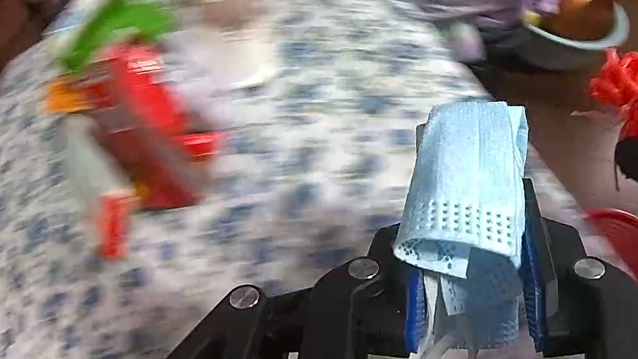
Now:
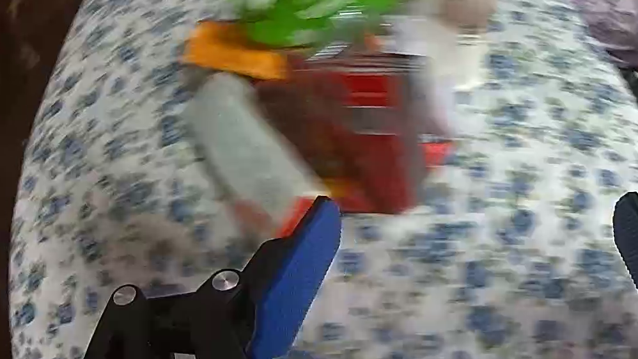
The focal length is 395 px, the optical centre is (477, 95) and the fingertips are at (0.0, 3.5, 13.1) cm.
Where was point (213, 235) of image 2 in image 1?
[85, 247]
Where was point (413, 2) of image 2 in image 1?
[184, 17]
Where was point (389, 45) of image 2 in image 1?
[156, 60]
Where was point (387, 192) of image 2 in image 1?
[169, 182]
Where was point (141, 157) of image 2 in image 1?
[41, 200]
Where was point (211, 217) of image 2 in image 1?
[84, 233]
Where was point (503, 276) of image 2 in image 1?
[288, 250]
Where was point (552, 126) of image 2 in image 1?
[342, 97]
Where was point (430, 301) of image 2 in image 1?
[225, 279]
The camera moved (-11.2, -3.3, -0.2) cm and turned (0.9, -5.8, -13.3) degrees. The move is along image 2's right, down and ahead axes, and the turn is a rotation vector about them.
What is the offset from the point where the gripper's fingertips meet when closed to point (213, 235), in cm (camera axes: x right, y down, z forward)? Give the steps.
Same point in image 1: (85, 247)
Lens distortion: too large to triangulate
Depth ~ 16.4 cm
Right of the camera ~ -13.9 cm
Down from the camera ~ 7.4 cm
From the fingertips = (right, down, depth) - fingertips = (-13.9, 7.4, 16.4) - (0.0, 3.5, 13.1) = (-13.9, 3.9, 3.3) cm
Between the fingers? no
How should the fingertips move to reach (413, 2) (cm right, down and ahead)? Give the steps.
Same point in image 1: (184, 17)
Lens distortion: too large to triangulate
Depth ~ 21.1 cm
Right of the camera ~ -3.5 cm
Down from the camera ~ -5.1 cm
From the fingertips = (right, down, depth) - fingertips = (-3.5, -5.1, 21.1) - (0.0, 3.5, 13.1) = (-3.5, -8.6, 8.0) cm
Between the fingers? no
